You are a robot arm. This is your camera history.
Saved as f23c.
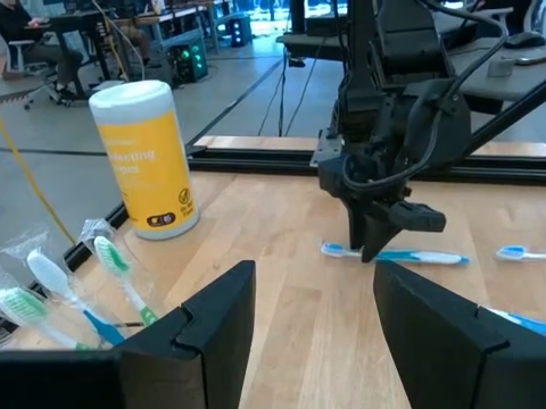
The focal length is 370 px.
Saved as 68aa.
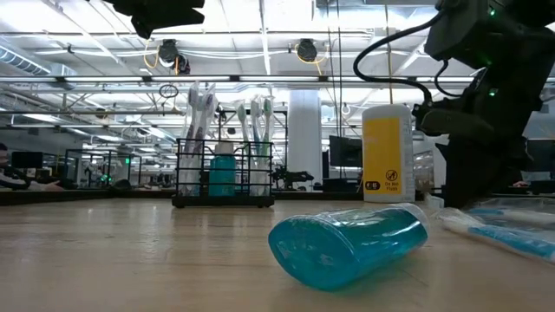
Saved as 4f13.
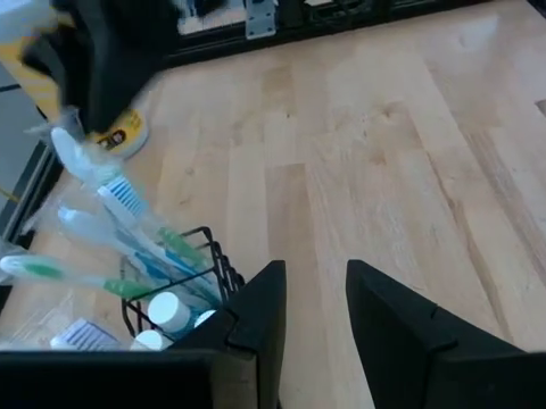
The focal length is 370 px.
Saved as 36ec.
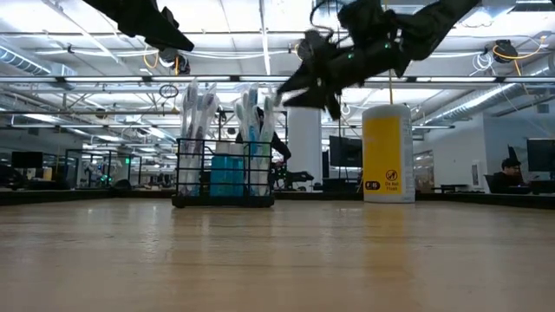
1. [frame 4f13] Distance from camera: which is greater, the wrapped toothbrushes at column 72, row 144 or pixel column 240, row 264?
pixel column 240, row 264
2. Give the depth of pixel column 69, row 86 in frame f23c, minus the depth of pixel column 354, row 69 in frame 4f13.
159.0 in
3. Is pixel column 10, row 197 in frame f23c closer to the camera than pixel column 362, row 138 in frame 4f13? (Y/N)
N
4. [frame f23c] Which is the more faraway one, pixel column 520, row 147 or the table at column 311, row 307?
pixel column 520, row 147
